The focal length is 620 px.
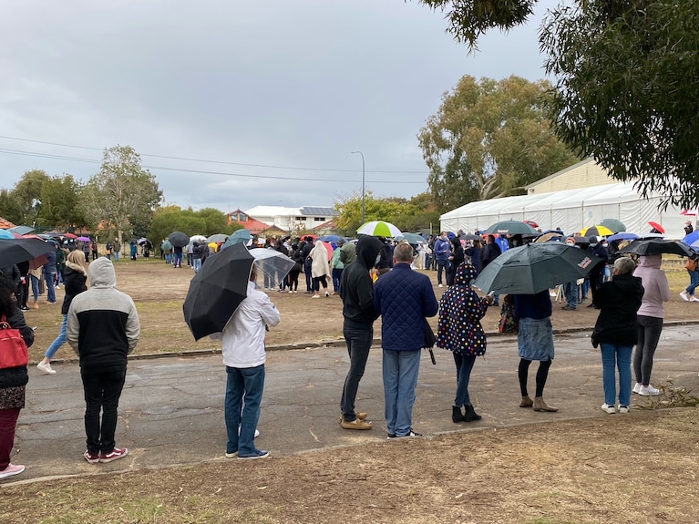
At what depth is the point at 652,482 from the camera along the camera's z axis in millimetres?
4605

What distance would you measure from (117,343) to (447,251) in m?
16.9

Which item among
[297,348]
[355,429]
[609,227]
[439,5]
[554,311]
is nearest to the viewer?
[355,429]

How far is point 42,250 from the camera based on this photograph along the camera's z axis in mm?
6672

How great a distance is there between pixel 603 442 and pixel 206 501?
11.5 feet

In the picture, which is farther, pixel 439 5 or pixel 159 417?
pixel 439 5

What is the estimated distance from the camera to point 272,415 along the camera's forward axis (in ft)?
22.3

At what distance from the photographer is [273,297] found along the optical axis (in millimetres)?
19588

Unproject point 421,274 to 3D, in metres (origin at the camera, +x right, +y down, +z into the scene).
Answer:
(0.69, 0.12, 6.04)

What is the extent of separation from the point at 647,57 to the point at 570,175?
158 ft

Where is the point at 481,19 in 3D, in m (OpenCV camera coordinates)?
(1.73, -3.18, 8.23)

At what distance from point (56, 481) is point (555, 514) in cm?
368

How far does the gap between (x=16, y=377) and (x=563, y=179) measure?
51.6m

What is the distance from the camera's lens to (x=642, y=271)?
7.96 meters

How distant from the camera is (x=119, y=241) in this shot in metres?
54.9

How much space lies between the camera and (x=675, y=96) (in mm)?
5526

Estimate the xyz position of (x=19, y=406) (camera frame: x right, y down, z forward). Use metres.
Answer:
(-2.68, 1.18, 5.01)

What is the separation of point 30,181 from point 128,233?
2026cm

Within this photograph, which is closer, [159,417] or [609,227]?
[159,417]

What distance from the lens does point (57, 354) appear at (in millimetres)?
10217

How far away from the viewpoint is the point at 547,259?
263 inches

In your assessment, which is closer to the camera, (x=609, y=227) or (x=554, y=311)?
(x=554, y=311)

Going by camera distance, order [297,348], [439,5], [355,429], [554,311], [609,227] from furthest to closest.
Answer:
[609,227] → [554,311] → [297,348] → [439,5] → [355,429]
